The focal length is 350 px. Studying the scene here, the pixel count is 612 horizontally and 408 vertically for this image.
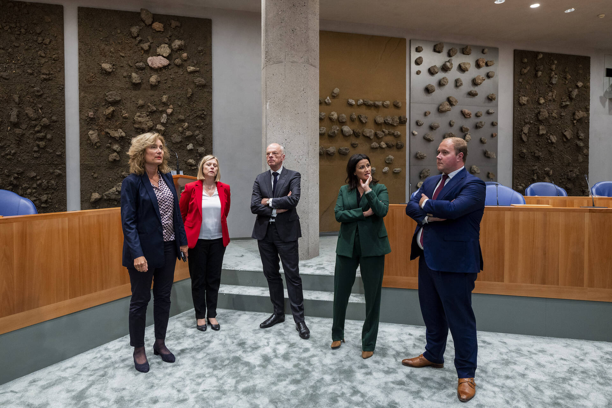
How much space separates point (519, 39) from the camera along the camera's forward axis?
6984mm

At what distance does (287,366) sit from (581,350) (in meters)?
2.23

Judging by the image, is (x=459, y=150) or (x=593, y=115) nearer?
(x=459, y=150)

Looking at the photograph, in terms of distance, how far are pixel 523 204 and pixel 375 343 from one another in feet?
7.96

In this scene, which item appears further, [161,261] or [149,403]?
[161,261]

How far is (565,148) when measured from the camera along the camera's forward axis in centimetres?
733

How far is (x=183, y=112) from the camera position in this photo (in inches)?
226

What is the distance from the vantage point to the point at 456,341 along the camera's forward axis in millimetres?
2111

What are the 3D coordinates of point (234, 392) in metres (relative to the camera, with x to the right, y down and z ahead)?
(-0.43, 1.14, 2.13)

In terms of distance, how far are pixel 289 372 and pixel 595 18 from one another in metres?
7.78

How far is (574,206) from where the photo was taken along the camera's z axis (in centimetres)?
505

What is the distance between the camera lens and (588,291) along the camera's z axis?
282 centimetres

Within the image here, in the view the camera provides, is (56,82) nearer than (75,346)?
No

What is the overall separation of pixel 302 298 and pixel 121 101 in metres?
4.47

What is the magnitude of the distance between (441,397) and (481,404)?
205 millimetres

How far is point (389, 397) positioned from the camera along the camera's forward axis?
207 centimetres

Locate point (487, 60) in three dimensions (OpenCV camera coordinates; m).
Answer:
(3.59, -2.84, 6.97)

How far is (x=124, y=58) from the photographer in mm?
5496

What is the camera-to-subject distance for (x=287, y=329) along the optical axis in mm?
3094

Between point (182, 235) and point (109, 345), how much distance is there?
3.80ft

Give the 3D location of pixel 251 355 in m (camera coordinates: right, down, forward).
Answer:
(-0.40, 1.12, 2.62)

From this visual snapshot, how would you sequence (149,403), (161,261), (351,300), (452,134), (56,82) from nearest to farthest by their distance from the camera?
(149,403)
(161,261)
(351,300)
(56,82)
(452,134)

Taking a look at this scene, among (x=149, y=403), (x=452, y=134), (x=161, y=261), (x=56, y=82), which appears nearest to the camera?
(x=149, y=403)
